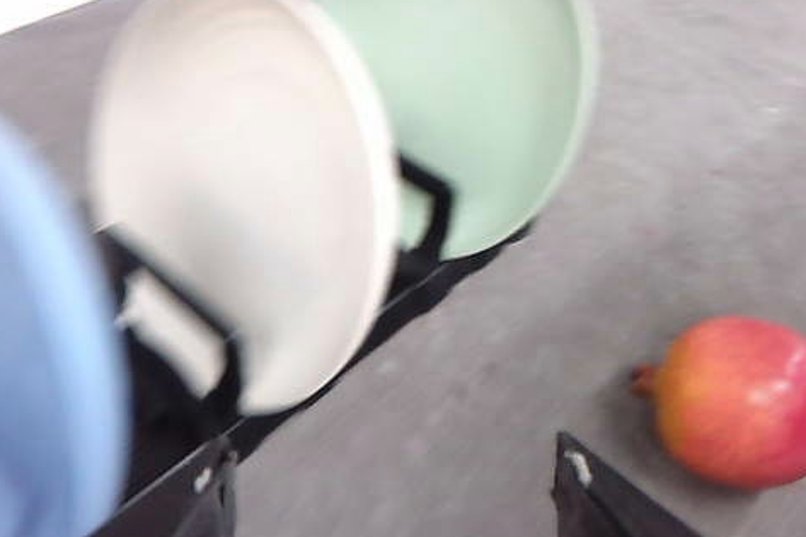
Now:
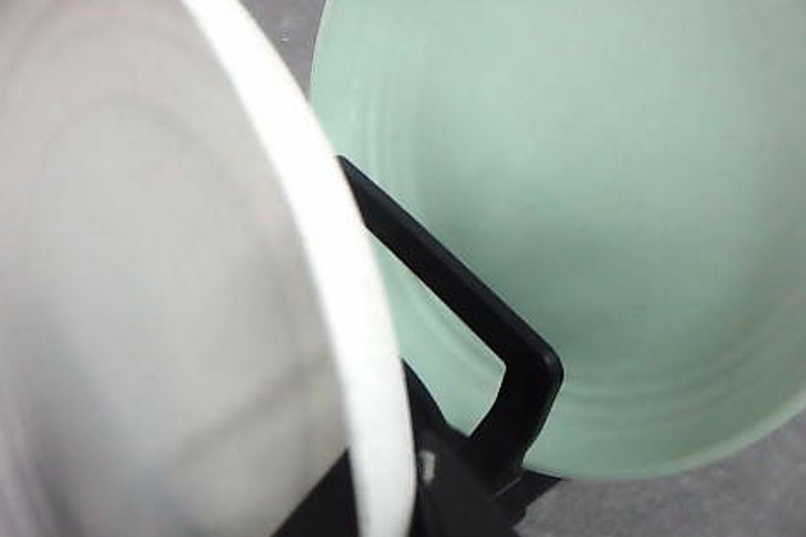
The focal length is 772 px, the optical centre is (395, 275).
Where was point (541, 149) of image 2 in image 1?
[430, 95]
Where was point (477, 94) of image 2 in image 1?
[392, 72]
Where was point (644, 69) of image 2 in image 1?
[474, 44]
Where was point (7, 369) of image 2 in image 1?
[173, 231]
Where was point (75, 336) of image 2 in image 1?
[219, 195]
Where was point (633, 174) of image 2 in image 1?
[477, 98]
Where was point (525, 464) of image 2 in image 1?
[445, 257]
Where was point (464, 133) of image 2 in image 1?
[388, 95]
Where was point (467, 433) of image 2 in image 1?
[413, 249]
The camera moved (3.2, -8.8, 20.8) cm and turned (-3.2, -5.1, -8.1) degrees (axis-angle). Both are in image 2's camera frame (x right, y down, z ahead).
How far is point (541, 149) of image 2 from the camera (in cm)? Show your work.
In image 1: (430, 95)
Lens distortion: small
With the camera's turn undone = (430, 95) rotated by (3.2, 5.1, 8.1) degrees = (529, 59)
Parallax in y = 59 − 149 = -90 px
Pixels from centre = 59 − 275 = -216 px
Depth = (focal length × move down − pixels from centre × move ahead) / parallax = (772 × (-8.8) − (-216) × 20.8) / (-90) = (-6793.6 − (-4492.8)) / (-90) = -2300.8 / (-90) = 25.6 cm
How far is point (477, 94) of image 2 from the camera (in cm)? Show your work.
In image 1: (392, 72)
Lens distortion: small
With the camera's turn undone = (392, 72) rotated by (3.2, 5.1, 8.1) degrees = (494, 31)
Parallax in y = 31 − 94 = -63 px
Pixels from centre = 31 − 275 = -244 px
Depth = (focal length × move down − pixels from centre × move ahead) / parallax = (772 × (-8.8) − (-244) × 20.8) / (-63) = (-6793.6 − (-5075.2)) / (-63) = -1718.4 / (-63) = 27.3 cm
